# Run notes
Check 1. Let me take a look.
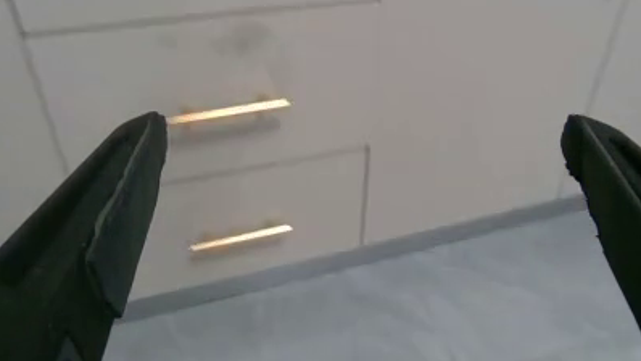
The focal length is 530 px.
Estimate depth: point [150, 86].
597 millimetres.
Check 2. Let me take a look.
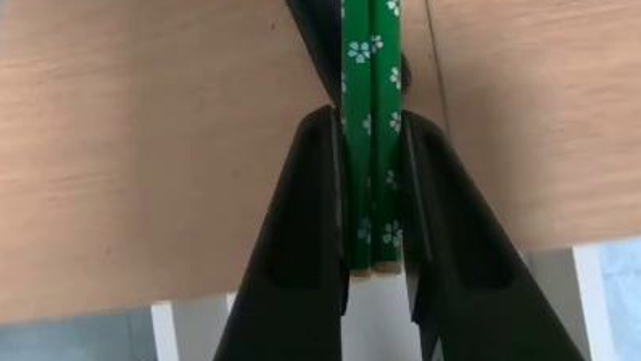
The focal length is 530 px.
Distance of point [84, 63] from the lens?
151 millimetres.
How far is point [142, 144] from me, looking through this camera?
148 millimetres.
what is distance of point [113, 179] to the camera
149 millimetres.
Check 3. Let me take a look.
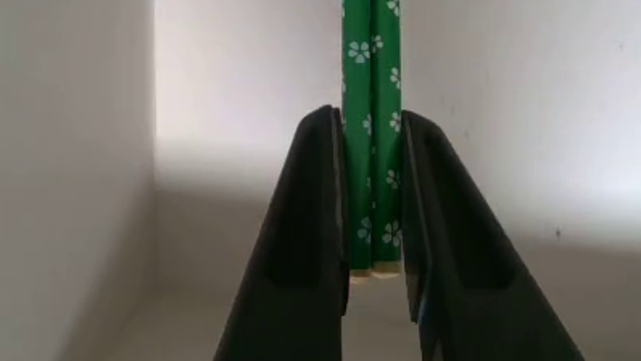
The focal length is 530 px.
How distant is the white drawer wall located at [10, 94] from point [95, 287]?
96 millimetres.
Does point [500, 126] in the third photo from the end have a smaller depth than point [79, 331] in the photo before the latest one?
Yes.
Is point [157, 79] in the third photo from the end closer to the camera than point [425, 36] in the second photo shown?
No.
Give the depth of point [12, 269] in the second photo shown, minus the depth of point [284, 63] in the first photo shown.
-480 millimetres.
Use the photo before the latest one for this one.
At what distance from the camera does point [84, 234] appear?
149 millimetres.
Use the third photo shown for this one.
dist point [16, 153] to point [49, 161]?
17 millimetres.
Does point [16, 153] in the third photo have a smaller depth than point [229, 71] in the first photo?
Yes.
